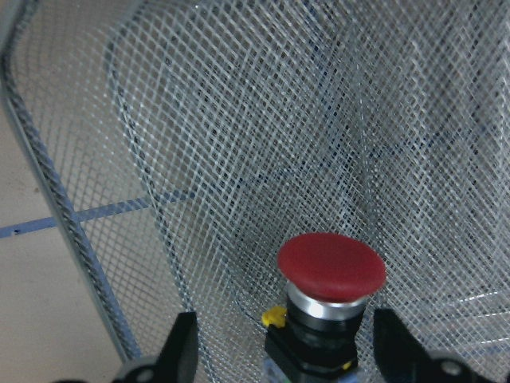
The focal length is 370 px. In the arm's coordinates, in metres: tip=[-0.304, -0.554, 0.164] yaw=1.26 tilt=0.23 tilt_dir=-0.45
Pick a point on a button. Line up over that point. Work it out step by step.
Button: pixel (331, 270)
Spot straight below the gripper: (280, 273)
Offset right in the image ≈ 0.026 m
Offset up in the image ≈ 0.005 m
Image right, in the arm's axes = (cos(yaw), sin(yaw)) = (cos(1.26), sin(1.26)) = (0.306, 0.952)
Image up, in the arm's axes = (-sin(yaw), cos(yaw)) = (-0.952, 0.306)
Move = offset right × image right + offset up × image up = 0.026 × (0.306, 0.952) + 0.005 × (-0.952, 0.306) = (0.003, 0.026) m
Goal = tip + move = (-0.304, -0.554) + (0.003, 0.026) = (-0.301, -0.528) m
Length of the move = √(0.003² + 0.026²) = 0.026 m
Lined up to begin with (within 0.02 m)? 0.026 ≥ 0.02, so no
